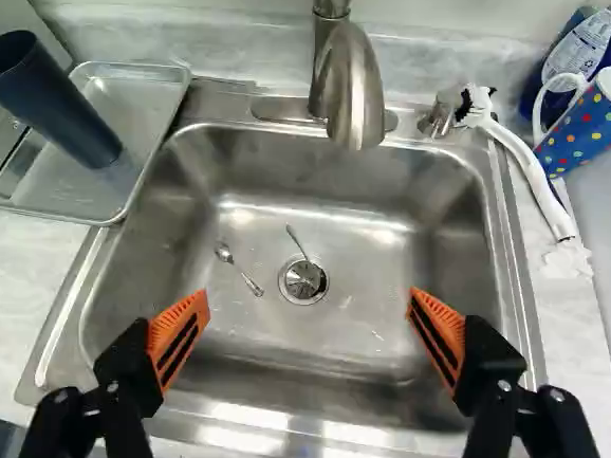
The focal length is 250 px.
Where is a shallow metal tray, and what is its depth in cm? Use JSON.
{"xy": [159, 99], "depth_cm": 46.3}
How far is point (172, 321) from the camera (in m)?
0.139
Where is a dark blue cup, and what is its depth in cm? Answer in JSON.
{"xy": [47, 99], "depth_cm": 29.5}
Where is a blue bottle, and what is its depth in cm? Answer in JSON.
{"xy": [582, 52], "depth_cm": 30.8}
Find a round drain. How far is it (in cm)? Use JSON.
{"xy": [302, 281], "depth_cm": 56.1}
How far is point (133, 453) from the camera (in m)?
0.081
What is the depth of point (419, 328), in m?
0.163
